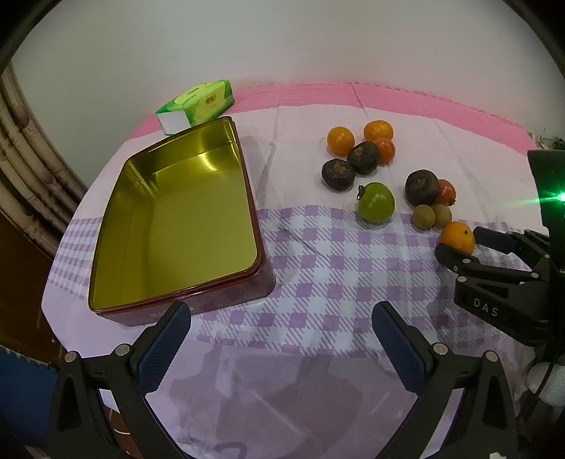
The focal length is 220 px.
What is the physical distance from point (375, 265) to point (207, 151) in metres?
0.265

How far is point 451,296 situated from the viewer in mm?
146

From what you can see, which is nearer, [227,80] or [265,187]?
[265,187]

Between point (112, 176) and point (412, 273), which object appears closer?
point (412, 273)

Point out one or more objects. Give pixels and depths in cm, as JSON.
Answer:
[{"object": "orange", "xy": [457, 237], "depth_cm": 14.7}, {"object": "open gold-lined tin", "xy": [184, 212], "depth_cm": 23.4}, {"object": "green tissue pack", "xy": [198, 104], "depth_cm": 30.6}]

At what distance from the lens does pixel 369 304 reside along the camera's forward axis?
15.8 centimetres

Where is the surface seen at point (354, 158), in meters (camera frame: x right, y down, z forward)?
(0.081, -0.091, 0.221)

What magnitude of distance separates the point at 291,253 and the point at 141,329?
16.4 centimetres

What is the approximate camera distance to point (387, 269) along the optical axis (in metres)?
0.170

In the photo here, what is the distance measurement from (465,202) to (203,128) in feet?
1.149

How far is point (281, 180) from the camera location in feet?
0.785

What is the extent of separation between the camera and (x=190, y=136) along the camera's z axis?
0.851 ft

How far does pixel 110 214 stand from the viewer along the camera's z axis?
20.6 cm

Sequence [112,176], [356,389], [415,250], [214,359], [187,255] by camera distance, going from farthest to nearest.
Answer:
1. [112,176]
2. [187,255]
3. [415,250]
4. [214,359]
5. [356,389]

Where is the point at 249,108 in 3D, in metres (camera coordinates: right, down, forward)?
(-0.062, -0.254, 0.363)

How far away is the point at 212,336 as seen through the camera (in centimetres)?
16.0

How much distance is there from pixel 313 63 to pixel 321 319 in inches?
19.83

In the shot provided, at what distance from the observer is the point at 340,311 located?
0.157 metres
